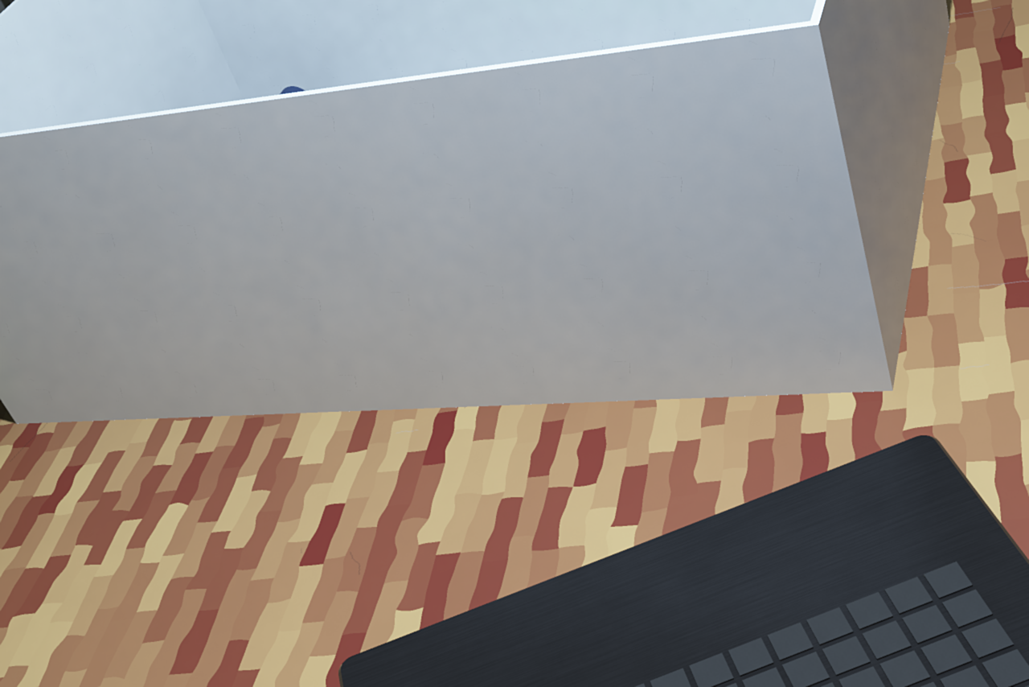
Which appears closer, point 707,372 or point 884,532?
point 884,532

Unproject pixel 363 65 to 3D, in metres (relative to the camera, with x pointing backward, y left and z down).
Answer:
(-1.257, 0.126, -0.232)

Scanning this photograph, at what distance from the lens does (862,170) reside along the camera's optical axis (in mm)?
757

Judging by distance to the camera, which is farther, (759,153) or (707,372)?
(707,372)

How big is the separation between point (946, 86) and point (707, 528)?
1.420 feet

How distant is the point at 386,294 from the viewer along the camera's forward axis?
866 mm

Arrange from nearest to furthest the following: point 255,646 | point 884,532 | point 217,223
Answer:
point 884,532
point 255,646
point 217,223

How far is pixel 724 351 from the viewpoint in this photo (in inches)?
32.29

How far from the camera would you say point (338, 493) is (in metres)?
0.88

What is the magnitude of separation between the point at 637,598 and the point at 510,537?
0.334 ft

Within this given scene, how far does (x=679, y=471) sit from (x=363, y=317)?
0.689 ft

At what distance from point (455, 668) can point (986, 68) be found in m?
0.58

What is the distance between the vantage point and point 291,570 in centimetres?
83.7

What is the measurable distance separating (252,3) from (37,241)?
40.2 cm

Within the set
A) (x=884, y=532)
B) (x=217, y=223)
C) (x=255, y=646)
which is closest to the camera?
(x=884, y=532)

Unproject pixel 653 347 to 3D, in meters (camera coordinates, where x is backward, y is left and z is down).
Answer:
(-0.833, -0.077, 0.002)

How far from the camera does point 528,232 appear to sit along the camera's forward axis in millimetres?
805

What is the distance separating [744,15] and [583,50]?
133 millimetres

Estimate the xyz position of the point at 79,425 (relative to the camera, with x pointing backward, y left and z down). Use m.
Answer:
(-1.022, 0.295, 0.055)

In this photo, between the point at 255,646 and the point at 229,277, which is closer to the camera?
the point at 255,646

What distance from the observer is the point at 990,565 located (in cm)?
67.7

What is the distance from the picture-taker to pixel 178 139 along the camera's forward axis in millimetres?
834

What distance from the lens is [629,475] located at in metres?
0.81
